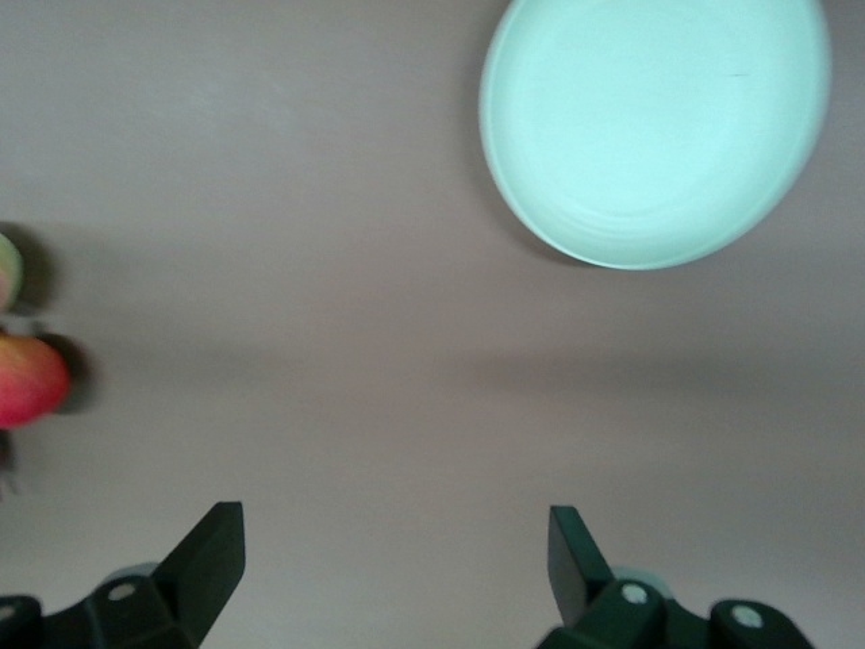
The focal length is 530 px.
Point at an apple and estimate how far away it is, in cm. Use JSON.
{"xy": [34, 372], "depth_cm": 42.7}
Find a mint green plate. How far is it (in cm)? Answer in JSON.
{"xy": [650, 125], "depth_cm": 37.8}
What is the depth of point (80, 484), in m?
0.513
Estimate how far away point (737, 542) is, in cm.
47.4
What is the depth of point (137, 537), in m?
0.526
